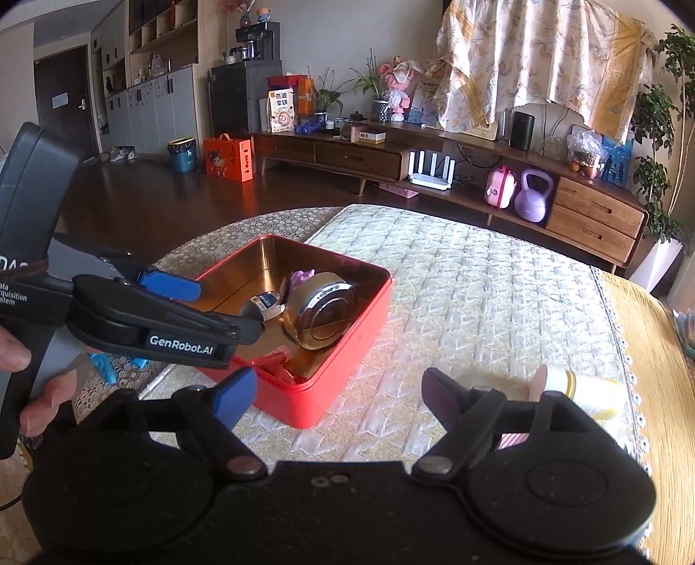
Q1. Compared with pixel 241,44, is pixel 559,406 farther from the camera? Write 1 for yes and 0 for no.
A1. 0

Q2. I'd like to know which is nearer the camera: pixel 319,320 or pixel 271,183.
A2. pixel 319,320

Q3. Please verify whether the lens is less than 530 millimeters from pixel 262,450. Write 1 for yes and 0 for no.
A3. 1

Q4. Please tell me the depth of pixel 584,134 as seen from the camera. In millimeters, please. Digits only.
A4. 1099

